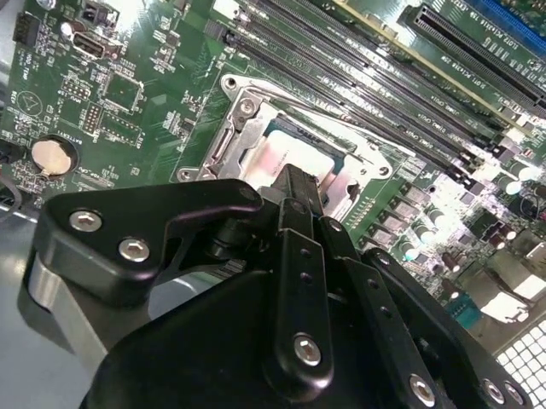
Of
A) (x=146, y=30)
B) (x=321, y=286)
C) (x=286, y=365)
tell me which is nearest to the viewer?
(x=286, y=365)

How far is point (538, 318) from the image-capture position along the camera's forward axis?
192 mm

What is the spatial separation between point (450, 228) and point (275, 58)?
0.478 ft

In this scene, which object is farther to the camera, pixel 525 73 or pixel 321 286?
pixel 525 73

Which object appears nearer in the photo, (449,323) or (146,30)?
(449,323)

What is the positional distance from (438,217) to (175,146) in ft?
0.50

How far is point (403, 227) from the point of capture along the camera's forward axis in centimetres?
20.5

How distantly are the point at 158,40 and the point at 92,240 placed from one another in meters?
0.13

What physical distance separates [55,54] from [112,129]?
0.136 ft

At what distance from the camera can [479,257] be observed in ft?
0.71

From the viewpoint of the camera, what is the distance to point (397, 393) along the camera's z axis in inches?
2.50

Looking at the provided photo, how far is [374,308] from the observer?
0.273 ft

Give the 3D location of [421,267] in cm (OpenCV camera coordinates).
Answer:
(9.8, 4.3, 22.0)

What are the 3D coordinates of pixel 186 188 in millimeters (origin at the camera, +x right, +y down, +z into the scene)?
(-25, -4, 98)

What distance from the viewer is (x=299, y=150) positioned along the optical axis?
175 mm

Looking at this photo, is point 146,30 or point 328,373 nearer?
point 328,373

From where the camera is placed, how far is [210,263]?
0.11m

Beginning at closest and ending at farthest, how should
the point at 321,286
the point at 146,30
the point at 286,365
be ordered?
1. the point at 286,365
2. the point at 321,286
3. the point at 146,30

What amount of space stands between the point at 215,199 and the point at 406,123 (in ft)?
0.39

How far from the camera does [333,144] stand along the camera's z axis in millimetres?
178

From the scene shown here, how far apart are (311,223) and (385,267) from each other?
2.9cm

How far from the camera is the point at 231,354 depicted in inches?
2.48

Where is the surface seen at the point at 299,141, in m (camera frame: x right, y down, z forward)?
(0.014, -0.031, 0.173)
